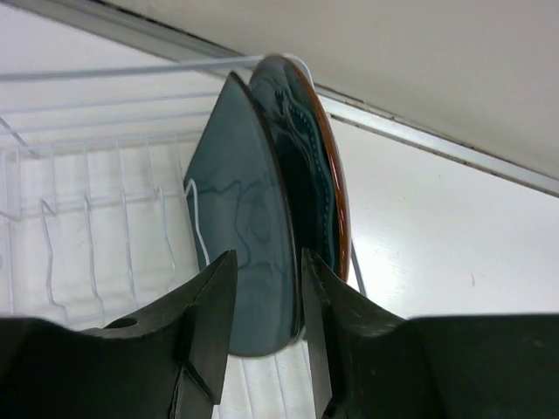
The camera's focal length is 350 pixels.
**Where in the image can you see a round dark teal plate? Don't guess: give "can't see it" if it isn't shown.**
<309, 165>

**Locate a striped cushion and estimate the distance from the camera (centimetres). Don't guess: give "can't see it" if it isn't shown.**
can't see it

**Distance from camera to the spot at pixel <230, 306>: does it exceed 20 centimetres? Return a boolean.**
false

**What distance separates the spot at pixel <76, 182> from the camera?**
35.7 centimetres

